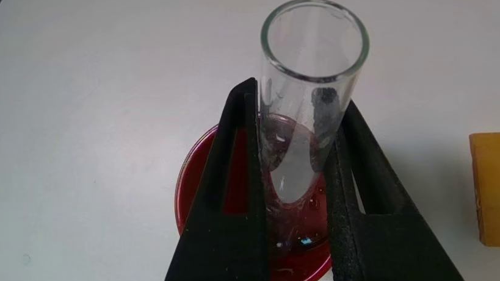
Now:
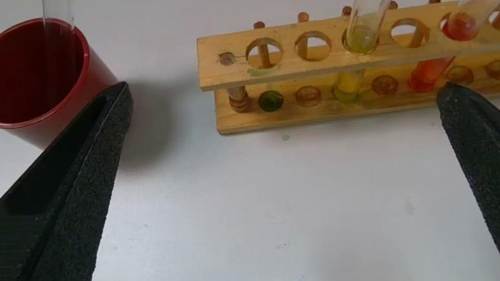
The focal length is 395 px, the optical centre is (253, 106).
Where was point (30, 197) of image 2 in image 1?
on the gripper
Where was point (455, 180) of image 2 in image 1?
out of view
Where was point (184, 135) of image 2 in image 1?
hidden
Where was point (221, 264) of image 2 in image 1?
out of view
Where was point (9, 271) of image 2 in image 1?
on the gripper
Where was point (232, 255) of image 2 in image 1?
out of view
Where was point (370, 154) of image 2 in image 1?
out of view
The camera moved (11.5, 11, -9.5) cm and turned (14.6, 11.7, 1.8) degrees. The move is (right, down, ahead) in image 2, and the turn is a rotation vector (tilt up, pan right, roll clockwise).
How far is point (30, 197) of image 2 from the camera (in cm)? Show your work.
In image 1: it moves with the camera, so can't triangulate
Depth by eye ≈ 7.8 cm
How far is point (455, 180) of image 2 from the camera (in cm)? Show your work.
In image 1: out of view, so can't triangulate
Depth by eye ≈ 28.6 cm
